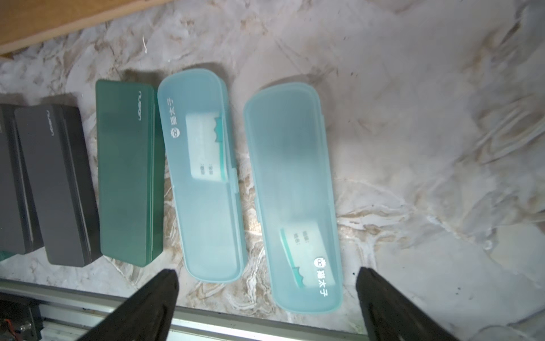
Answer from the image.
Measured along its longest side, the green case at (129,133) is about 19.2 centimeters.
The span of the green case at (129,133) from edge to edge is 7.4 centimeters.
